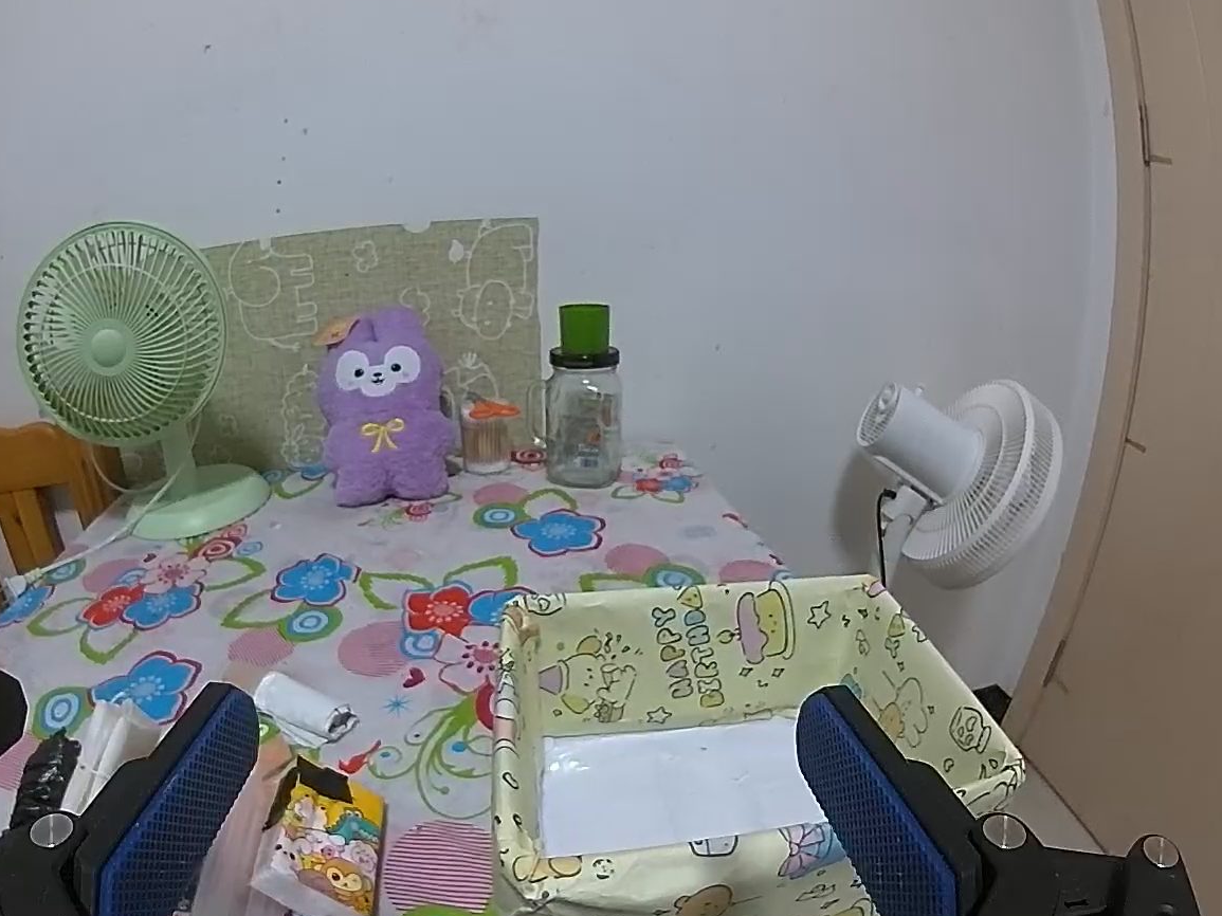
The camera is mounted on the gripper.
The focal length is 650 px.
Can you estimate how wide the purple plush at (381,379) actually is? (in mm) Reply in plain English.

Around 127 millimetres across.

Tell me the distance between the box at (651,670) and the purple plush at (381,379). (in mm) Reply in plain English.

My estimate is 459 millimetres.

